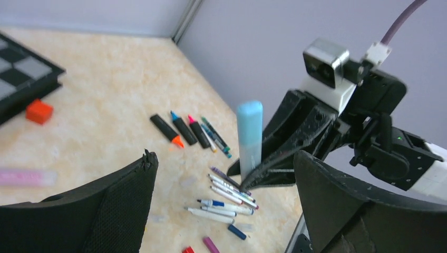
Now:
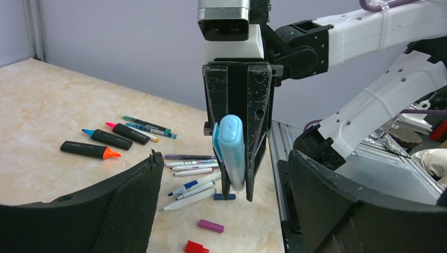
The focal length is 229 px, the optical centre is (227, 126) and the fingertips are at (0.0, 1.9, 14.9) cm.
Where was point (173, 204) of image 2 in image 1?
[196, 210]
